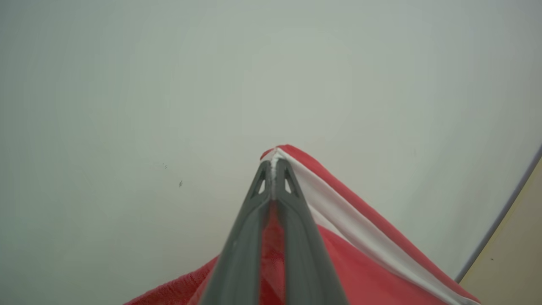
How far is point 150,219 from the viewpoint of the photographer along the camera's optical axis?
0.300 meters

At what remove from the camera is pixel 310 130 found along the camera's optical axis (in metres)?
0.379

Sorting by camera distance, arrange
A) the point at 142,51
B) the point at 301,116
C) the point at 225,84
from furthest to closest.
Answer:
the point at 301,116, the point at 225,84, the point at 142,51

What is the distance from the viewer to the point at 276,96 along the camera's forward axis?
331 millimetres

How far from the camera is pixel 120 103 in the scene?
0.246 metres

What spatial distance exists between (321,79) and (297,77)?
0.051 metres

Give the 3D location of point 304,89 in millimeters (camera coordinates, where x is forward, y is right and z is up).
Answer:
(350, 54, 124)

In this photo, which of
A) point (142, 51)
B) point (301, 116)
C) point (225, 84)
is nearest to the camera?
point (142, 51)

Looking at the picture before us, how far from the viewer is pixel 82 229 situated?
0.264 meters

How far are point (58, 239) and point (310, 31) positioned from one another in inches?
18.70

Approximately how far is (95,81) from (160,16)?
0.358ft

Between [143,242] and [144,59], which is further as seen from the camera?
[143,242]

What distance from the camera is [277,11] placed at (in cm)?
30.8

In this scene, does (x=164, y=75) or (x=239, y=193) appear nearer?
(x=164, y=75)

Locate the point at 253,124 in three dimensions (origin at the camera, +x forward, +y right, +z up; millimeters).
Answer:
(328, -30, 59)

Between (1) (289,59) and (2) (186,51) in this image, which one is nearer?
(2) (186,51)

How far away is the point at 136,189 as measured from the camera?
0.280 m

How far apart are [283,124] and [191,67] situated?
162 millimetres

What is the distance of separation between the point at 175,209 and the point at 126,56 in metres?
0.213

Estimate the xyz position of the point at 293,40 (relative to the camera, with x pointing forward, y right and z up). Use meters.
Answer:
(0.321, 0.032, 0.192)

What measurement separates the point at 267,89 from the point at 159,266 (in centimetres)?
33.3

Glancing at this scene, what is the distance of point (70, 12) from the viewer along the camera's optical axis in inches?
7.96

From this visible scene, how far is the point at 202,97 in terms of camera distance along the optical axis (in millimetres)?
285
